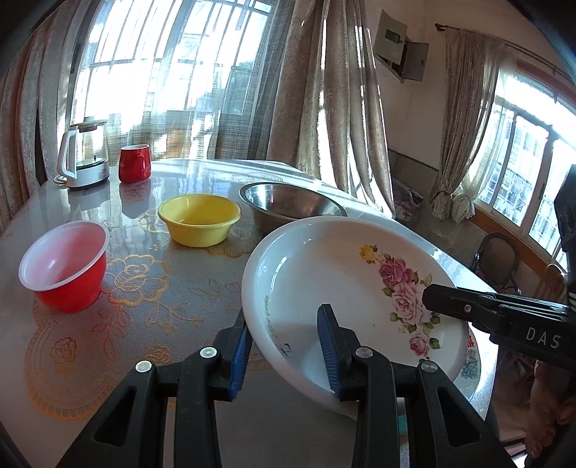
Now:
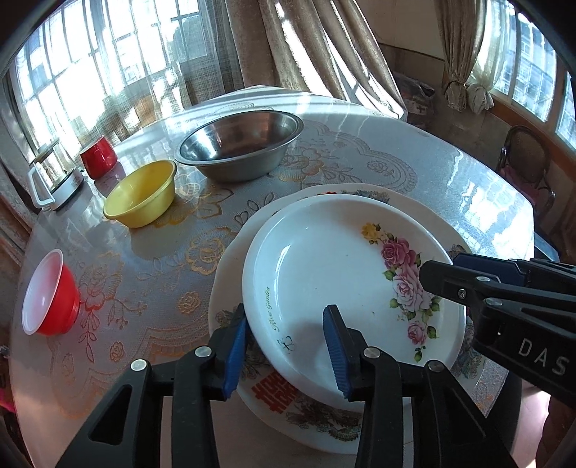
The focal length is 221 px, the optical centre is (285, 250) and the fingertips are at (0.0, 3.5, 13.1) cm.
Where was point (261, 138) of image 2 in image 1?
[306, 214]
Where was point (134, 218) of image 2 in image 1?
[189, 235]
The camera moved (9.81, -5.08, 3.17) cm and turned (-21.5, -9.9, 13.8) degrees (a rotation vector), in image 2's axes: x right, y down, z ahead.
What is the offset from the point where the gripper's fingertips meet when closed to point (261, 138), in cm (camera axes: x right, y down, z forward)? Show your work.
Same point in image 1: (306, 214)
Lens distortion: small
Without the rotation = (306, 214) rotated by (21.5, 9.9, -13.8) degrees = (330, 106)
Parallax in x = 330 − 261 = 69 px
Pixels from centre = 330 − 285 = 45 px
Depth = (focal length × move right − pixels from centre × move ahead) ÷ parallax = (221 × 9.81 − 45 × 3.17) ÷ 69 = (2168.01 − 142.65) ÷ 69 = 2025.36 ÷ 69 = 29.4 cm
Right of the camera ≈ -3.5 cm
Down from the camera ≈ -16.6 cm
From the fingertips = (right, down, depth) − fingertips = (-3.5, -16.6, 29.4) − (0.0, 3.5, 13.1) = (-3.5, -20.1, 16.3) cm
Between the fingers? no
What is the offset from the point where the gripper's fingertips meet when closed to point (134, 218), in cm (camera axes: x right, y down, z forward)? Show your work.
Same point in image 1: (189, 235)
Lens distortion: too large to triangulate
Estimated depth ≈ 21.0 cm
Right of the camera ≈ -17.5 cm
Down from the camera ≈ -3.8 cm
From the fingertips = (right, down, depth) − fingertips = (-17.5, -3.8, 21.0) − (0.0, 3.5, 13.1) = (-17.5, -7.3, 7.9) cm
Between the fingers? no
